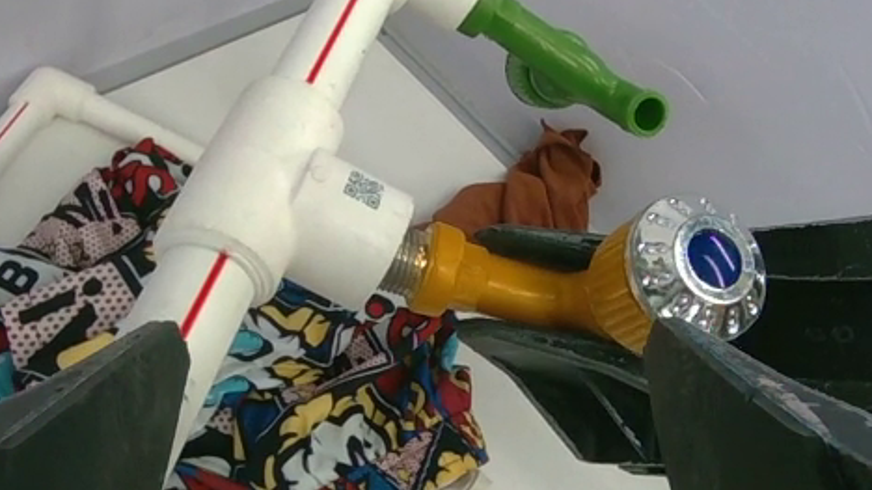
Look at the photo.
lateral move to align with the spout @ (558, 71) = 6 centimeters to the right
TCP to the spout @ (558, 71) along tool axis = 19 centimeters
